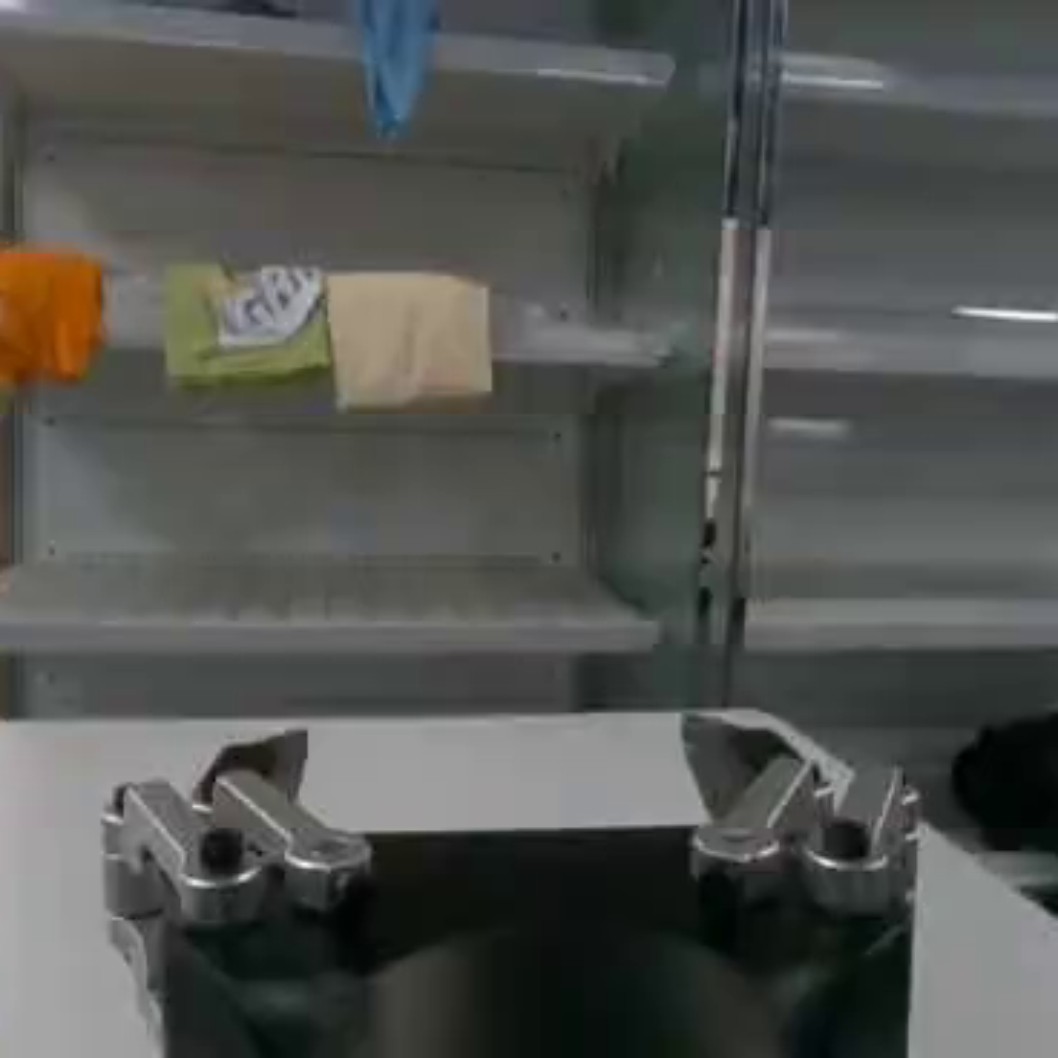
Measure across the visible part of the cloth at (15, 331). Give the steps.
True size ≈ 15.2 cm
Edges: (15, 248), (15, 383)
Apparent size = 383 - 248 = 135 px
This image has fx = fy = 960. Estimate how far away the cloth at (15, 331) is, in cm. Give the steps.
Depth = focal length × true size / apparent size = 960 × 15.2 / 135 = 108.1 cm
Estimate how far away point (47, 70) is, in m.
1.21
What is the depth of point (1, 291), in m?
1.06
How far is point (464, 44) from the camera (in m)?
1.14
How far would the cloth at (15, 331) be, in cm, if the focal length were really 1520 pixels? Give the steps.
Depth = focal length × true size / apparent size = 1520 × 15.2 / 135 = 171.1 cm
